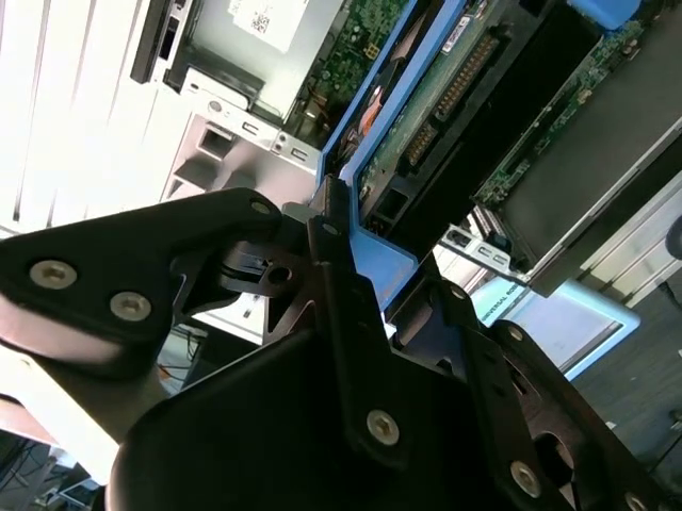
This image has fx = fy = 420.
Comparing the spot at (542,204) with the spot at (575,440), the object at greater depth is the spot at (542,204).
The distance from the camera to the spot at (83,101) is 45.2 cm.
Comparing the spot at (530,198) and the spot at (539,365), the smaller distance from the camera belongs to the spot at (539,365).
The depth of the spot at (212,26) is 26.8 cm.
